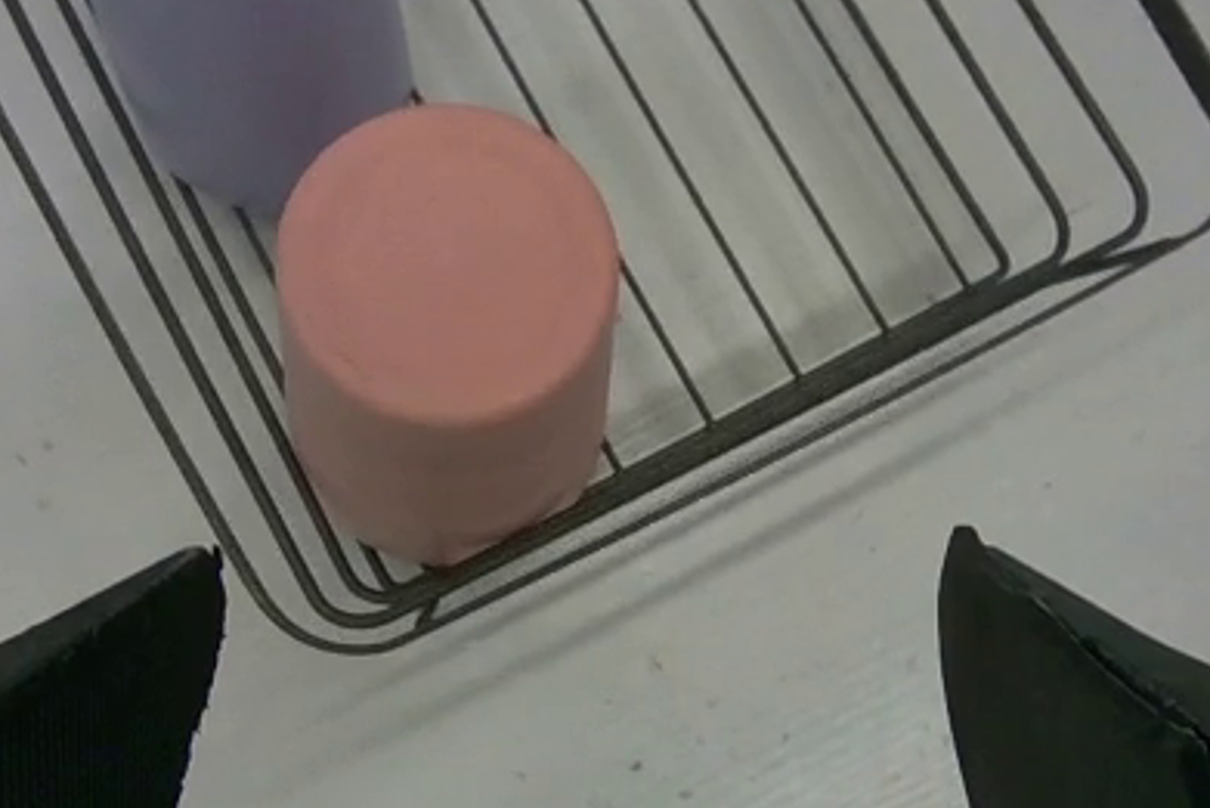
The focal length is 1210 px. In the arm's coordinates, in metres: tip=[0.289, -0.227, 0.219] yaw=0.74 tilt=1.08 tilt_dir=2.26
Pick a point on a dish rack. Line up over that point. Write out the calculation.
Dish rack: at (1174, 29)
Spot straight below the gripper: (527, 687)
Offset right in the image ≈ 0.147 m
Offset up in the image ≈ 0.153 m
Image right, in the arm's axes = (cos(yaw), sin(yaw)) = (cos(0.74), sin(0.74)) = (0.738, 0.674)
Image up, in the arm's axes = (-sin(yaw), cos(yaw)) = (-0.674, 0.738)
Move = offset right × image right + offset up × image up = 0.147 × (0.738, 0.674) + 0.153 × (-0.674, 0.738) = (0.005, 0.212) m
Goal = tip + move = (0.289, -0.227) + (0.005, 0.212) = (0.294, -0.015) m
Distance to move = √(0.005² + 0.212²) = 0.212 m
Lined up before moving (within 0.02 m)? 0.212 ≥ 0.02, so no
